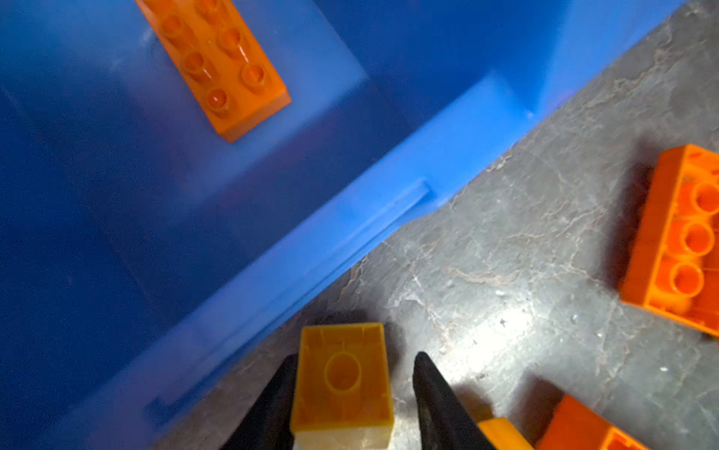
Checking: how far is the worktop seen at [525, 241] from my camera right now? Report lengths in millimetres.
About 111 millimetres

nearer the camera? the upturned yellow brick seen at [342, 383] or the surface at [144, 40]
The upturned yellow brick seen at [342, 383]

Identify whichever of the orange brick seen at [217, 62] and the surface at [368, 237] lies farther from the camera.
The orange brick seen at [217, 62]

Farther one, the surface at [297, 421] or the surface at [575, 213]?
The surface at [575, 213]

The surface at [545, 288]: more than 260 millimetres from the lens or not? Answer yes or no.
No

